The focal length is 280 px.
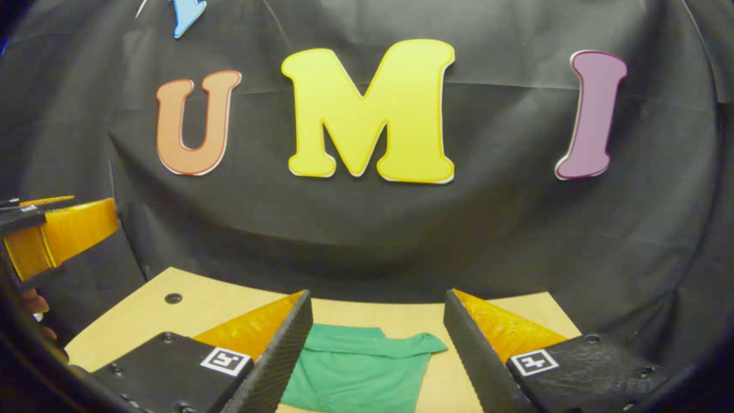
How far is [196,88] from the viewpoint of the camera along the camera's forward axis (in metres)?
0.57

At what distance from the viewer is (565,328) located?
0.46m

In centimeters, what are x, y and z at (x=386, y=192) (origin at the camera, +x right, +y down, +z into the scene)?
(3.9, -3.2, 55.8)

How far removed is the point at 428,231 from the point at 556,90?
43.8 cm

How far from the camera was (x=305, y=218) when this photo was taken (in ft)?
2.02

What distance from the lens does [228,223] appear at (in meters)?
0.66

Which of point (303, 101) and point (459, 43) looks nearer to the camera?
point (459, 43)

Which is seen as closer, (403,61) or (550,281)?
(403,61)

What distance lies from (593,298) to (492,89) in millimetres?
659

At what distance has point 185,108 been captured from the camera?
0.58 m

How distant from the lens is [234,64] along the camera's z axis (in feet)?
1.78

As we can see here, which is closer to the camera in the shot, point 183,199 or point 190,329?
point 190,329

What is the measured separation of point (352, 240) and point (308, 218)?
114 mm

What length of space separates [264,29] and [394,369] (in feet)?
2.93

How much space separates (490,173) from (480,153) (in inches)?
2.00

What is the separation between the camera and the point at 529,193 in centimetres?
49.9

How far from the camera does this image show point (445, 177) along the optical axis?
0.52 metres

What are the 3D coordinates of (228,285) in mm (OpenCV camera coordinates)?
(-388, 261, 673)

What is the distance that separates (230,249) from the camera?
0.71m

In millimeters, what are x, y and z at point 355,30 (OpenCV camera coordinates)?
(-29, -414, 461)

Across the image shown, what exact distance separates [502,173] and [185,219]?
84.7 centimetres

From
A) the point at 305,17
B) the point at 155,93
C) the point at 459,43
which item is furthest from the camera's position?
the point at 155,93

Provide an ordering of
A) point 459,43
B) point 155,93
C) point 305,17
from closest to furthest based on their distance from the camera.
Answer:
point 459,43, point 305,17, point 155,93
